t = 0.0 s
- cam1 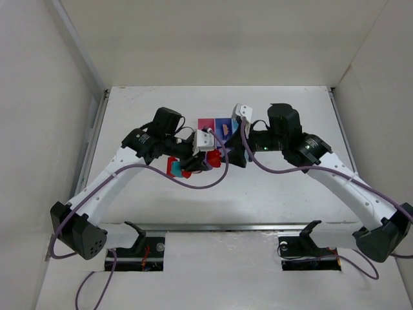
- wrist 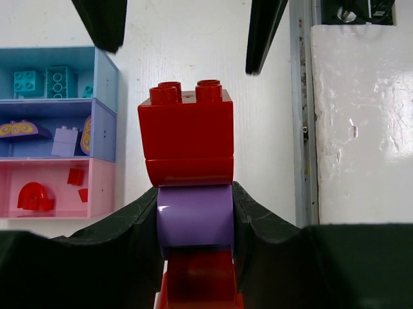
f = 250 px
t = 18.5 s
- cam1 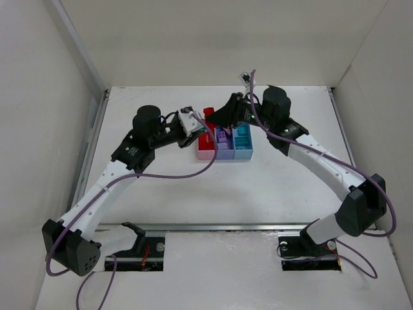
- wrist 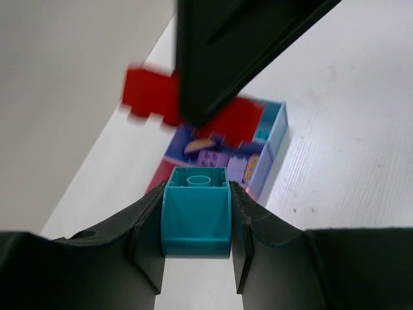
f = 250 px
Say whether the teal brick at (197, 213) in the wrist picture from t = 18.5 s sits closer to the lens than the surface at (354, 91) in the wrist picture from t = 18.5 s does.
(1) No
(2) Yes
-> 2
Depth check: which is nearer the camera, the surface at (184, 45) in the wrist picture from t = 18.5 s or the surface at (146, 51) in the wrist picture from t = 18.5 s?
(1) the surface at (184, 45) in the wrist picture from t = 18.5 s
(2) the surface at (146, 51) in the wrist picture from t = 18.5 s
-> 1
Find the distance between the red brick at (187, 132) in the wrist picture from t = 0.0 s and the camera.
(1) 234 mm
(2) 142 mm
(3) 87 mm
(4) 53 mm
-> 3
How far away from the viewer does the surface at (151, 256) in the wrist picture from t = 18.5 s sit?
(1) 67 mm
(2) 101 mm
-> 2
